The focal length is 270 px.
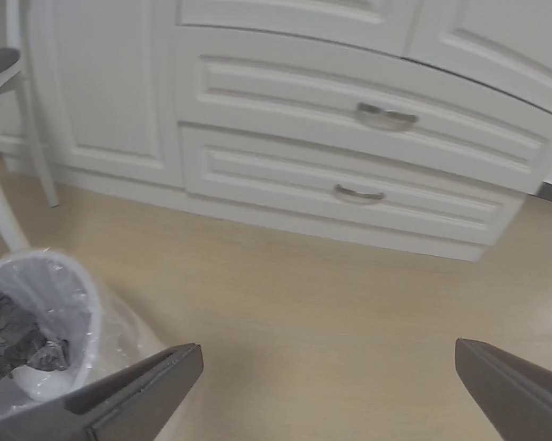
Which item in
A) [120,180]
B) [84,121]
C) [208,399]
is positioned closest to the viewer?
[208,399]

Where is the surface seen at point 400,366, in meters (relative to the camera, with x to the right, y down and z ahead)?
(0.224, 0.278, 0.446)

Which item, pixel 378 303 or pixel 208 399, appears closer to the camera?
pixel 208 399

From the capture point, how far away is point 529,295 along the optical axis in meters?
0.564

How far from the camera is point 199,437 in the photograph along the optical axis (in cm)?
35.4

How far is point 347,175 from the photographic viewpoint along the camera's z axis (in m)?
0.552

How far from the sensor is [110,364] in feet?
0.747

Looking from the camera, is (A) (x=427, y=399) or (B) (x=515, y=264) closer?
(A) (x=427, y=399)

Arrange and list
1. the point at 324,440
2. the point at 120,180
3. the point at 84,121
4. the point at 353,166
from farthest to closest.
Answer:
the point at 120,180
the point at 84,121
the point at 353,166
the point at 324,440

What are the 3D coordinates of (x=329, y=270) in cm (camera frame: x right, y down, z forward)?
(12.0, 11.6, 61.7)

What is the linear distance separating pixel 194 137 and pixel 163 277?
29.9cm

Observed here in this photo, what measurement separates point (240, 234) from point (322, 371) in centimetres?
37.1

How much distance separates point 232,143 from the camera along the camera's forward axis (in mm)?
556

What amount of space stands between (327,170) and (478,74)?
0.345 m

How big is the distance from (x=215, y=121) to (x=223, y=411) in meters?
0.506

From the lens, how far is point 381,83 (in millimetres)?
405

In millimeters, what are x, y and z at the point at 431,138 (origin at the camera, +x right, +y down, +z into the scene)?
(285, -152, 445)

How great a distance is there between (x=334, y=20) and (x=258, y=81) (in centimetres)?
16.3

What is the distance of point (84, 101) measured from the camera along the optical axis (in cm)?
55.8

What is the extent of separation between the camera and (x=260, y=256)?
25.09 inches

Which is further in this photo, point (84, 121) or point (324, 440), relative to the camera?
point (84, 121)

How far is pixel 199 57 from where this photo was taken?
17.47 inches

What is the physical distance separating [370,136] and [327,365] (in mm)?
421
